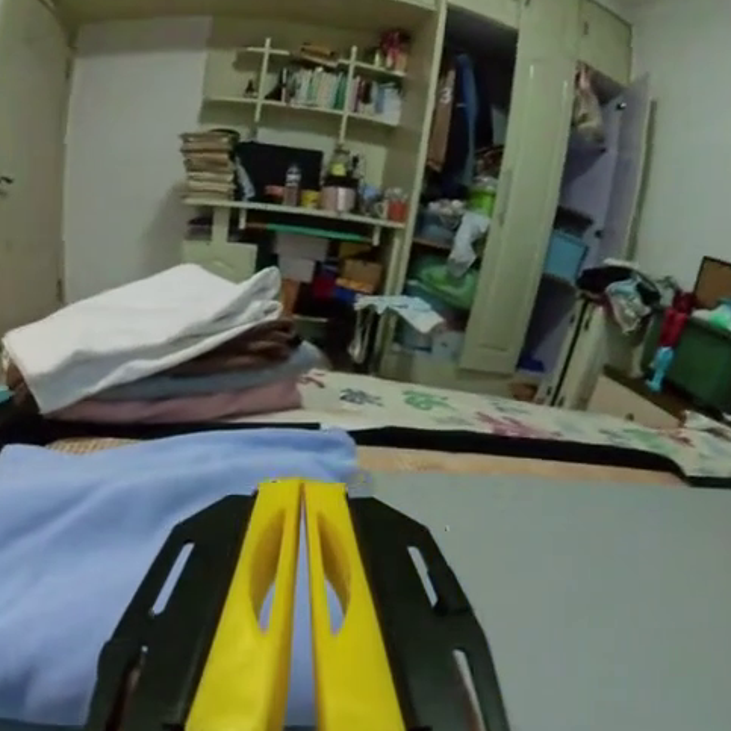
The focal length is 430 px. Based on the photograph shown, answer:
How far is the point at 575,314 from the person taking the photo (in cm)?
341.6

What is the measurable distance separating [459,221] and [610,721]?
382.6cm

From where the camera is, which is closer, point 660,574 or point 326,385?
point 660,574

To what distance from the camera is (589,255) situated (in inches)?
163.53

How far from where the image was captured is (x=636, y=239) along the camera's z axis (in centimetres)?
353.8

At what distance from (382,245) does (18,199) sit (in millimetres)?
3095

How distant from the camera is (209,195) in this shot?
3280mm

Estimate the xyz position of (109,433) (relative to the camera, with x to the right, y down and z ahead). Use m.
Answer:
(-0.480, 0.106, 0.707)

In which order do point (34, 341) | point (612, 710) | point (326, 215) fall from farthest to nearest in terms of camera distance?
point (326, 215) → point (34, 341) → point (612, 710)

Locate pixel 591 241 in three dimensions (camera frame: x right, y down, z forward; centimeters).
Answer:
(228.6, -136.3, 414.9)

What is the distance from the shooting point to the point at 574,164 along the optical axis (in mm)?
4269

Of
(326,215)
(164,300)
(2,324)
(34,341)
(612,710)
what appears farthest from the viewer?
(326,215)

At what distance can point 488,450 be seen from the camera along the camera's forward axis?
3.115 feet

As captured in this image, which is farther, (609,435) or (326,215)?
(326,215)

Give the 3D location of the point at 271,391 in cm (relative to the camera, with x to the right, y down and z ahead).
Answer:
(-20.9, 5.3, 95.2)

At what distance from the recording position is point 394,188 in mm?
3821

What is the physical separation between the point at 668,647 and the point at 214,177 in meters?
3.76

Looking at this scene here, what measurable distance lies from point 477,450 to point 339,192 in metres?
3.15

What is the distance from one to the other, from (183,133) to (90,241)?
146.3cm

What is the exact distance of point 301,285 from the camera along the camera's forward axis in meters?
4.09

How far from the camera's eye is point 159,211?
3.78 meters

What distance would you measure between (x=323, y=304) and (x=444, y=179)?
1.60 m

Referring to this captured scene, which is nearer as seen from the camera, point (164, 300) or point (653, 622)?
point (653, 622)
